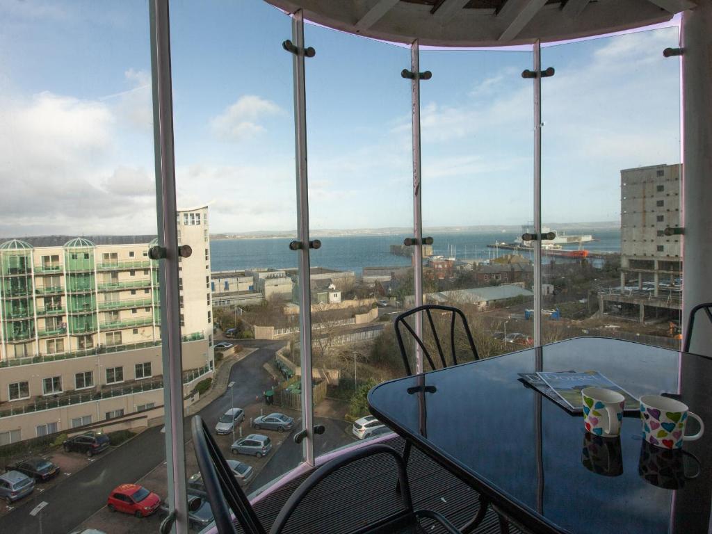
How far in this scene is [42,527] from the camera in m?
1.43

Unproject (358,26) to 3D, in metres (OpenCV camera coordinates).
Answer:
(0.01, -1.47, 2.55)

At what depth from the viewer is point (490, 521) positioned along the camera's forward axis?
1.91 m

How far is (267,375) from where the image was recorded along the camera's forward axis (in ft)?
7.56

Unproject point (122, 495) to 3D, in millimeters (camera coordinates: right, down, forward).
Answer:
(-939, 917, 1674)

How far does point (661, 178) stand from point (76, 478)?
150 inches

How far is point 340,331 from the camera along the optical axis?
2645mm

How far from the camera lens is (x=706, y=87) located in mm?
2740

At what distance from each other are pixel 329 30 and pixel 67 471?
2.57m

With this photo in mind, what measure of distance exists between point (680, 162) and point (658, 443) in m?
2.75

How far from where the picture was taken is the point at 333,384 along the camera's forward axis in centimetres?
259

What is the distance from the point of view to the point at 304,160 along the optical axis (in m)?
2.37

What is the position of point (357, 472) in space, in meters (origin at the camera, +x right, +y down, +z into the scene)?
(0.01, 1.17, 2.37)

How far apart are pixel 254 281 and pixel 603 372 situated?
1652 millimetres

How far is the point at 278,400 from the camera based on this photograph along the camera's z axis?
2.32m

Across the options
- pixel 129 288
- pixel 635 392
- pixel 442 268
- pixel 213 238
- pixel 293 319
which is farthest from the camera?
pixel 442 268

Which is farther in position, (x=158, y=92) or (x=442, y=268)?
(x=442, y=268)

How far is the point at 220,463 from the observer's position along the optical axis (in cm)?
88

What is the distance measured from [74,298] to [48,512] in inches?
29.3

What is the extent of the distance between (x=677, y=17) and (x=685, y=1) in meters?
0.22

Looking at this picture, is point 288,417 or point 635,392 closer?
point 635,392

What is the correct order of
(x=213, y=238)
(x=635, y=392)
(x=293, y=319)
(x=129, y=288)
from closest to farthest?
(x=635, y=392) → (x=129, y=288) → (x=213, y=238) → (x=293, y=319)

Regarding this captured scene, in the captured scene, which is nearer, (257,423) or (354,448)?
(257,423)
